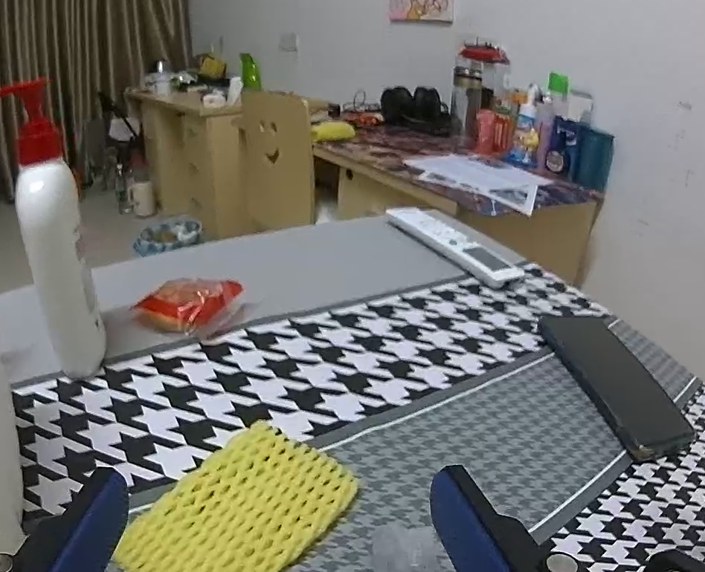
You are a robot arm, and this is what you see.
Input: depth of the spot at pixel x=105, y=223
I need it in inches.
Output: about 95 in
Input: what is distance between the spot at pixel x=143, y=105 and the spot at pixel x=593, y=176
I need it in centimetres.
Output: about 252 cm
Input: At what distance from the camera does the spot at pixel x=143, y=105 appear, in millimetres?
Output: about 2479 mm
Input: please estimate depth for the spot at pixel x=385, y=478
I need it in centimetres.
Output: about 23 cm
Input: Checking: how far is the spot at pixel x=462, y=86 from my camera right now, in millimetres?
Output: about 1078 mm
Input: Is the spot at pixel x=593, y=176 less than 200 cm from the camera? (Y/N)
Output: Y
